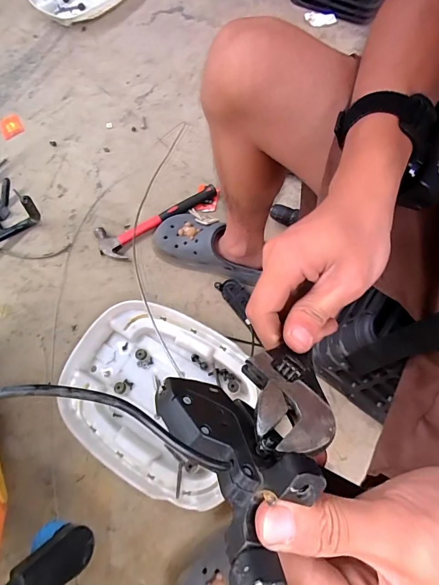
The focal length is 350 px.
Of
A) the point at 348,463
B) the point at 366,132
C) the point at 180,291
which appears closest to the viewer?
the point at 366,132

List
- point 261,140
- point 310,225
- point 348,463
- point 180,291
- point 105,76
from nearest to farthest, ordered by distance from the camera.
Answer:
point 310,225
point 261,140
point 348,463
point 180,291
point 105,76

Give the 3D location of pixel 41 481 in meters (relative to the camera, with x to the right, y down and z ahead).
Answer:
(-0.306, 0.320, 0.646)

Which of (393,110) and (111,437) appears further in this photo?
(111,437)

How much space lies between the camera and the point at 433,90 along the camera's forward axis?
0.263 metres

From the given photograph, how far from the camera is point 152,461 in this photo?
2.009 feet

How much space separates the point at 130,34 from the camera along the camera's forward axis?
951 mm

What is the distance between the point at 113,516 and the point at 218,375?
0.901 ft

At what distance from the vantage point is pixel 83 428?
0.631 metres

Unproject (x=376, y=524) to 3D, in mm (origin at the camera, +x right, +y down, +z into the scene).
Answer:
(63, 91, 148)

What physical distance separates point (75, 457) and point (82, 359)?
0.537ft

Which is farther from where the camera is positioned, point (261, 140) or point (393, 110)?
point (261, 140)

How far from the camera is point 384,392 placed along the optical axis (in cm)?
50.3

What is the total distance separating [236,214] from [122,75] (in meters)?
0.676

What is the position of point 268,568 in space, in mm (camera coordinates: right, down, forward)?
(19, 105, 145)

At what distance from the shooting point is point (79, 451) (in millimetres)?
652

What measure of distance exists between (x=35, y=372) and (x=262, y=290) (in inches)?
25.16

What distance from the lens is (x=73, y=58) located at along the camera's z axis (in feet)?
3.112

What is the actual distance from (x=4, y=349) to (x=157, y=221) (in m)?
0.396

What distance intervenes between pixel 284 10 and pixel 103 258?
0.906 m

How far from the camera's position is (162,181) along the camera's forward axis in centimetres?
79.4

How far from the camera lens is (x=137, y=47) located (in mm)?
923

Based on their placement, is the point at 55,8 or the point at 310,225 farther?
the point at 55,8
